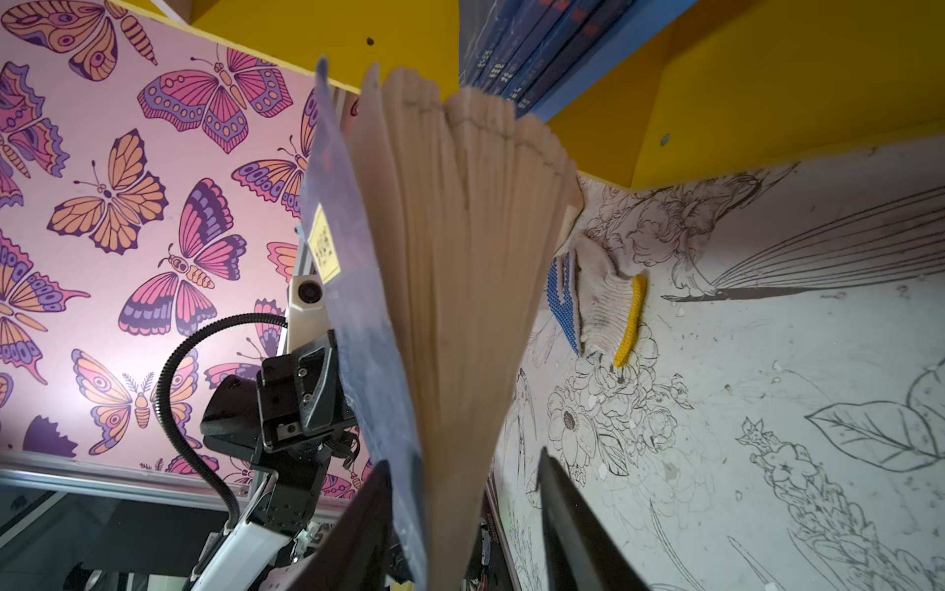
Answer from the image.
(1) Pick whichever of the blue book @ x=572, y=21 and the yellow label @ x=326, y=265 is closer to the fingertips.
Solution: The yellow label.
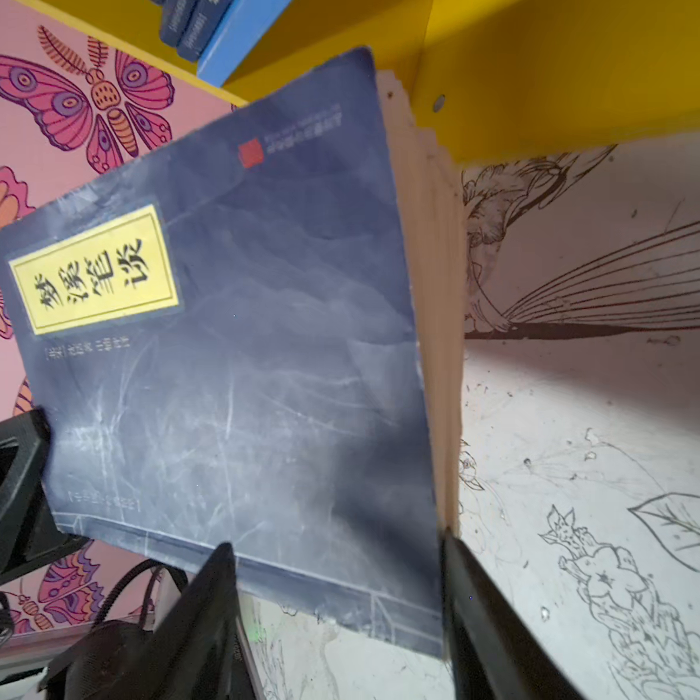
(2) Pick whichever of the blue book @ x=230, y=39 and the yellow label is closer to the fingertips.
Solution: The yellow label.
